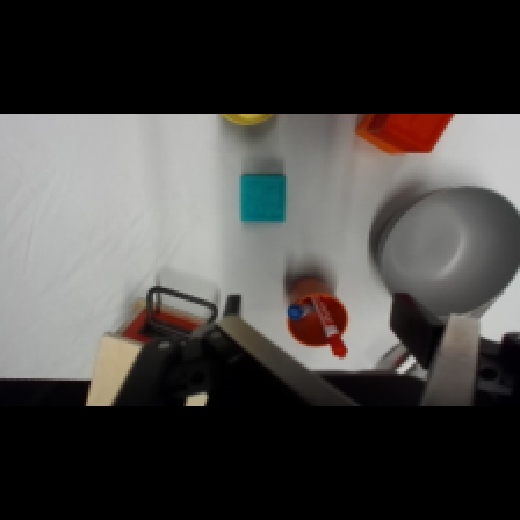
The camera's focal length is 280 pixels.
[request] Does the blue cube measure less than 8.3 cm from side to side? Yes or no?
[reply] yes
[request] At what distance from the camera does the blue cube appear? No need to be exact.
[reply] 34 cm
